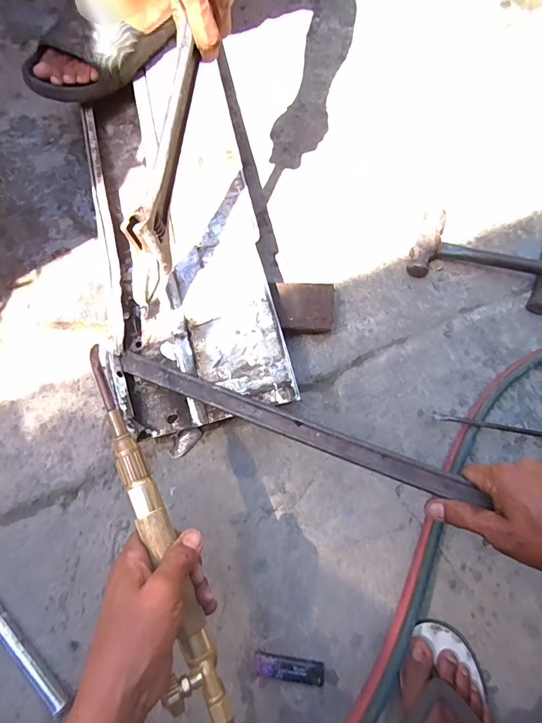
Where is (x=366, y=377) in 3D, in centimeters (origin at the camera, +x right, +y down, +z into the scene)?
(13.0, 2.2, 54.5)

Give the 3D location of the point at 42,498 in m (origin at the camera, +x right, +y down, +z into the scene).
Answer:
(-0.284, 0.170, 0.499)

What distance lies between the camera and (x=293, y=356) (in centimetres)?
55.5

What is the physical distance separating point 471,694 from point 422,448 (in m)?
0.27

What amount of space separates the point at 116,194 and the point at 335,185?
1.099ft

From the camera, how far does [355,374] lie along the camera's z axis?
0.55 meters

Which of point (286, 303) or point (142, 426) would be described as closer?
point (142, 426)

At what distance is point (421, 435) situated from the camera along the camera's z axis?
1.742 ft

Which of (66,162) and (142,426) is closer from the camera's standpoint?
(142,426)

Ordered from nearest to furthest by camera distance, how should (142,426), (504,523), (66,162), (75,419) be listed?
(504,523) → (142,426) → (75,419) → (66,162)

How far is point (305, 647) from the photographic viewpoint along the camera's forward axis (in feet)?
1.54

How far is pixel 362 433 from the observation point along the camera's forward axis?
527 millimetres

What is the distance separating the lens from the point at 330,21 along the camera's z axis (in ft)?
2.37

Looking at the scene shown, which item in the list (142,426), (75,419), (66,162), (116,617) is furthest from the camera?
(66,162)

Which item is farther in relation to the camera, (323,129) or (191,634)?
(323,129)

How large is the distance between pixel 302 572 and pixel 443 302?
415 millimetres

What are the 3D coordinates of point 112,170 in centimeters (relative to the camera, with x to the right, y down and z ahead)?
(-23.1, -27.8, 58.2)

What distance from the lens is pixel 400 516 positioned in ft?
1.66

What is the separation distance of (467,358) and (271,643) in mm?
442

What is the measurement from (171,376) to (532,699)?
1.838 ft

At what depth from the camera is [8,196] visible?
0.61m

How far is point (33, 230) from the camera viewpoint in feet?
1.97

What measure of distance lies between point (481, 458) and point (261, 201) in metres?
0.49
